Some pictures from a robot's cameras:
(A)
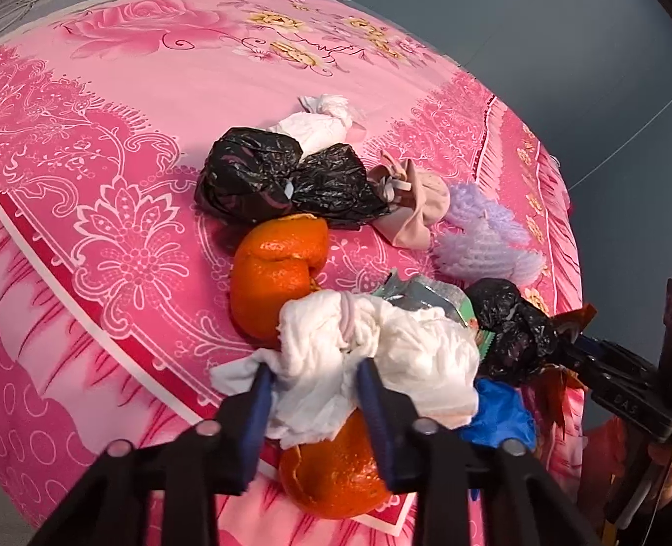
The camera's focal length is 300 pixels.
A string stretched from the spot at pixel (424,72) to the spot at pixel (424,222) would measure 55.3 centimeters.
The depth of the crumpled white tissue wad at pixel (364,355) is 11.3 centimeters.
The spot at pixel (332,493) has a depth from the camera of 9.1 centimeters.
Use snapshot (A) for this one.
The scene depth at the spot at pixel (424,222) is 22.8 centimeters.
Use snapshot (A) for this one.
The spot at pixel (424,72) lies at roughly 56.1 centimeters from the camera.
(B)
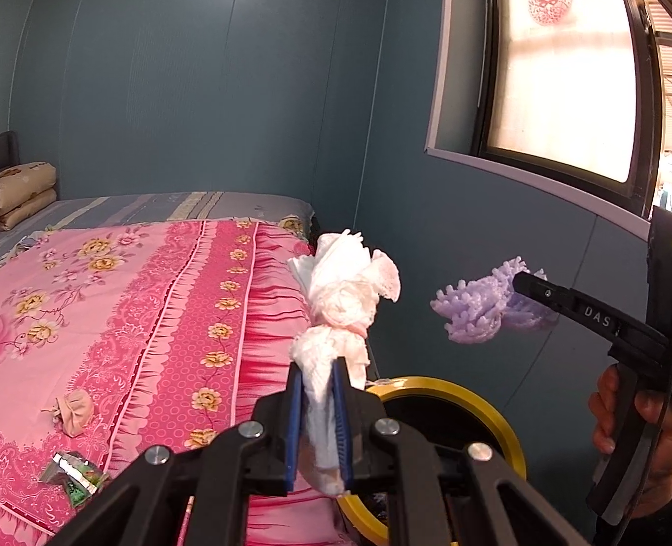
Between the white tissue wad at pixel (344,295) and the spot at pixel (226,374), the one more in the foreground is the white tissue wad at pixel (344,295).
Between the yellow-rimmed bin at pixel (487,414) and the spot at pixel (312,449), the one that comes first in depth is the spot at pixel (312,449).
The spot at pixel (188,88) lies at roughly 135.3 centimeters from the camera.
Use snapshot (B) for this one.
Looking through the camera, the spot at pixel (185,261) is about 78.5 centimeters away.
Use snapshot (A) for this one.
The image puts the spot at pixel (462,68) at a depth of 114.7 centimeters.
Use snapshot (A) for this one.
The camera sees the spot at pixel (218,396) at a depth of 11.7 centimeters.
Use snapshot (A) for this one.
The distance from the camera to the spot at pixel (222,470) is 6.0 centimeters.
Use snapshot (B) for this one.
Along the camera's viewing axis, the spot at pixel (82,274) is 64.1 centimeters out.
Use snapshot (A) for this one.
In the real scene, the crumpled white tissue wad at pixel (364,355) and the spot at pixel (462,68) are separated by 159.6 centimeters, point to point.
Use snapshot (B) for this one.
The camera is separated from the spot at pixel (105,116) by 129.1 centimeters.
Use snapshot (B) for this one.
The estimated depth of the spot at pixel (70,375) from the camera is 36.5 centimeters.
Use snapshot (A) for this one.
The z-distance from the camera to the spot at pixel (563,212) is 57.6 centimeters.
